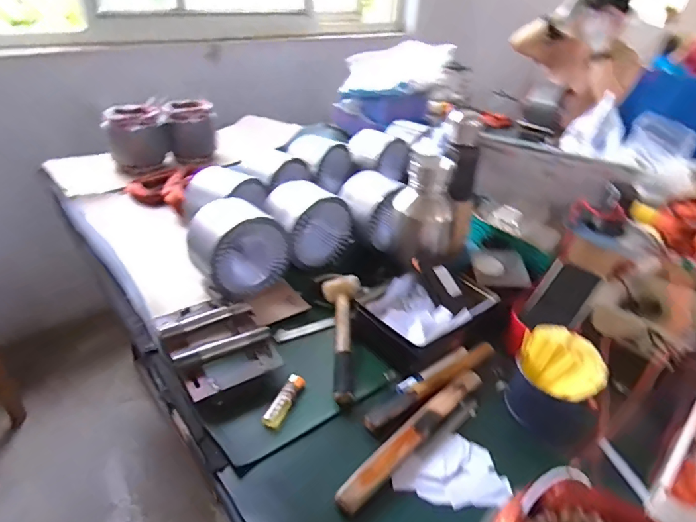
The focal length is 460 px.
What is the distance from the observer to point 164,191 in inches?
44.57

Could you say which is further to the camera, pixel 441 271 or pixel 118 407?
pixel 118 407

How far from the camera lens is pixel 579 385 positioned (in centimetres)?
58.6

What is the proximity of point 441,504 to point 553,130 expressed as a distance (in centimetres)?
161.9

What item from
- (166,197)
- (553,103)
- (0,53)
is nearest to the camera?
(166,197)

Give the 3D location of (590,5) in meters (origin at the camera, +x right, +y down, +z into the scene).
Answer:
(0.909, -0.957, 1.734)

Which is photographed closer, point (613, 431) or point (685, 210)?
point (613, 431)

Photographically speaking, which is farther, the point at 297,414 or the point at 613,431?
the point at 613,431

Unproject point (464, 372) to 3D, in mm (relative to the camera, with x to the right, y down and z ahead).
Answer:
(172, 165, 684)

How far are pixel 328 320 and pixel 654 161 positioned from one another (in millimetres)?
1163

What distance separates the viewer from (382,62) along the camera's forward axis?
1.705 m

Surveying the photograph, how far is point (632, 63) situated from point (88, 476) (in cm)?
237.8

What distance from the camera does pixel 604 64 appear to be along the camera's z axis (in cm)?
185.7

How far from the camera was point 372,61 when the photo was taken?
171.5 cm

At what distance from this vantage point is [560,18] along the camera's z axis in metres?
1.827

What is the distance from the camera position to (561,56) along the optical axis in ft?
6.486

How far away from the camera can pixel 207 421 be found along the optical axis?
603 millimetres

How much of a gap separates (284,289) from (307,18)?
1694 mm

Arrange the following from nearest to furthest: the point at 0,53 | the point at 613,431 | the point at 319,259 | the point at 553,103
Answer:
the point at 613,431, the point at 319,259, the point at 0,53, the point at 553,103

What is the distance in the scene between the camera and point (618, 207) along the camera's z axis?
2.634 feet

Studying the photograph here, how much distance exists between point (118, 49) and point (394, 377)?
5.052 feet

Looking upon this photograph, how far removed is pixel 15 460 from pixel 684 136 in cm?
232.8

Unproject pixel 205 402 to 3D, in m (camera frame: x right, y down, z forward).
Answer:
(-0.186, 0.184, 0.604)
